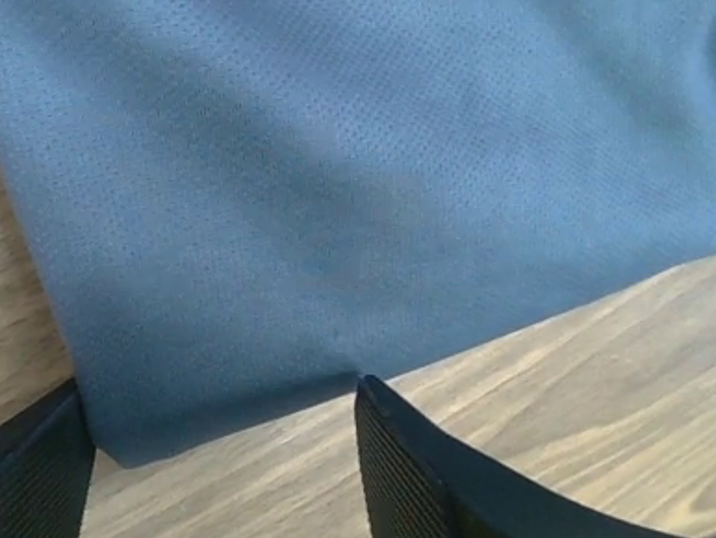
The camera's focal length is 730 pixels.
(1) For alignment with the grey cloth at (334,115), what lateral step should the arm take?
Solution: 0.023m to the right.
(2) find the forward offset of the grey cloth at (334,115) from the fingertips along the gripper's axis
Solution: 0.038m.
